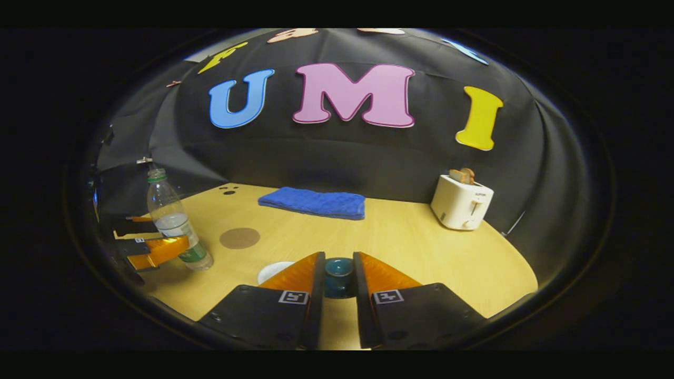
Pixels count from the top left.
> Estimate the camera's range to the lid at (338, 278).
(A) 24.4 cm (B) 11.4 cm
(B) 11.4 cm
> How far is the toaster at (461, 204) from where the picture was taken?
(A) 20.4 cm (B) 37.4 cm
(B) 37.4 cm
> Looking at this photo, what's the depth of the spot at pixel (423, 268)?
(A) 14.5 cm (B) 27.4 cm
(B) 27.4 cm
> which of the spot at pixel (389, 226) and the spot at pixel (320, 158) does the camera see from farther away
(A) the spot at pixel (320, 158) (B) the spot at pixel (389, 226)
(A) the spot at pixel (320, 158)
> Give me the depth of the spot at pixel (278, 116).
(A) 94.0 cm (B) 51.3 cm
(B) 51.3 cm
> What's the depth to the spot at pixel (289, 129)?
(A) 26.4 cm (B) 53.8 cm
(B) 53.8 cm
